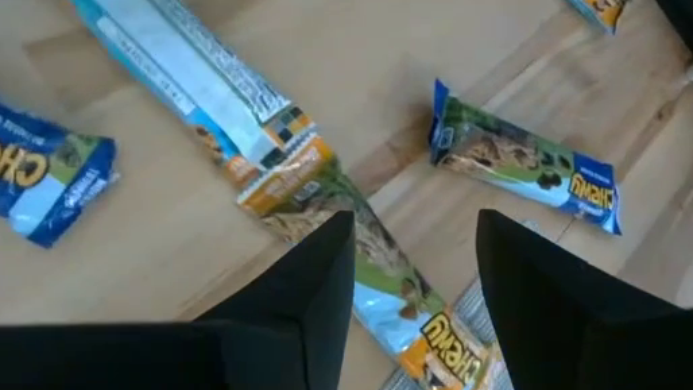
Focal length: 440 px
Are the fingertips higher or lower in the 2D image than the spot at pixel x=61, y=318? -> higher
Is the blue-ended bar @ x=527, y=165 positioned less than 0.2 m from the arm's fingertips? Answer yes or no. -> yes
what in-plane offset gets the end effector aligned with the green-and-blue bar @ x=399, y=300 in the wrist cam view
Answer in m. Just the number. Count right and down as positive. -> -0.001, +0.059
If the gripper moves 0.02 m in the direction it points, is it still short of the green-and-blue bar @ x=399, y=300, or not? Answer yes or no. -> yes
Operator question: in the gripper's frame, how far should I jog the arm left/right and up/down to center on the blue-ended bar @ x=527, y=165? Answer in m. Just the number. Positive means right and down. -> +0.065, +0.026
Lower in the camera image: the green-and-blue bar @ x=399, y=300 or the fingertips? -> the green-and-blue bar @ x=399, y=300
